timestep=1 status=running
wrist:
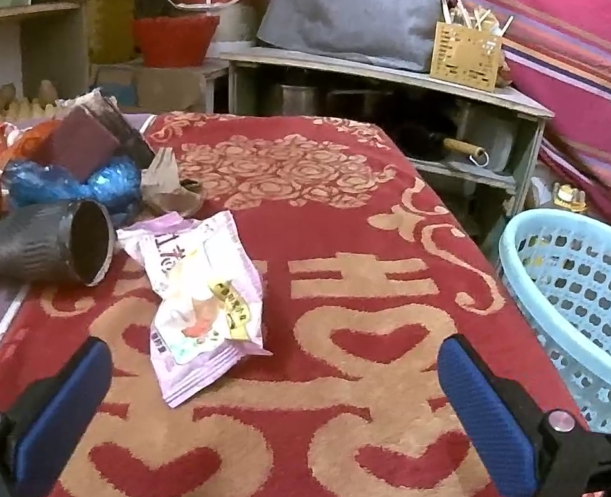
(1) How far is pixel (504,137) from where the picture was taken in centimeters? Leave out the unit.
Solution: 81.7
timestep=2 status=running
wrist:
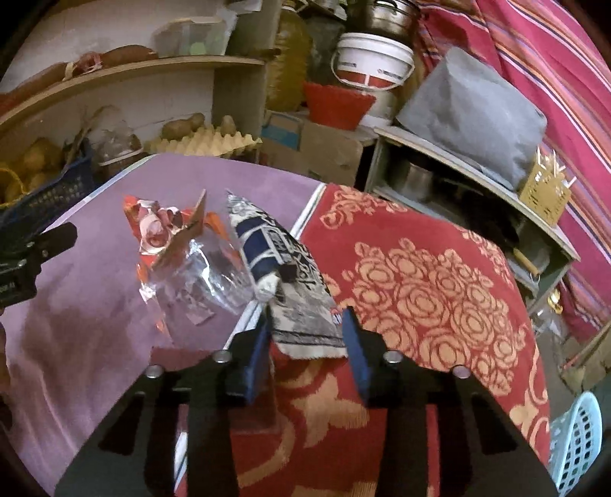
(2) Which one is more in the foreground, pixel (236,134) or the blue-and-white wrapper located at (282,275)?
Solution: blue-and-white wrapper located at (282,275)
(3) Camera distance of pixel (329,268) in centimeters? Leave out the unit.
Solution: 22.5
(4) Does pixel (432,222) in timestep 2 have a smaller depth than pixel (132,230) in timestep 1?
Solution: no
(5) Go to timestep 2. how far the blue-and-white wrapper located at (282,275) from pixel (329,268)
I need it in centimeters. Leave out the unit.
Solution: 10.9
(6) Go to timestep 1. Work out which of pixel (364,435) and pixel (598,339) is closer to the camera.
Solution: pixel (364,435)
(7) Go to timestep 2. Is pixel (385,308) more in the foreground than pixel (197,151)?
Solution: yes
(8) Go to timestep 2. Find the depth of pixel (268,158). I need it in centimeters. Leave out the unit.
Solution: 70.9
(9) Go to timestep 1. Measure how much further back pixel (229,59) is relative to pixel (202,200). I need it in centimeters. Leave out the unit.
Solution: 49.8
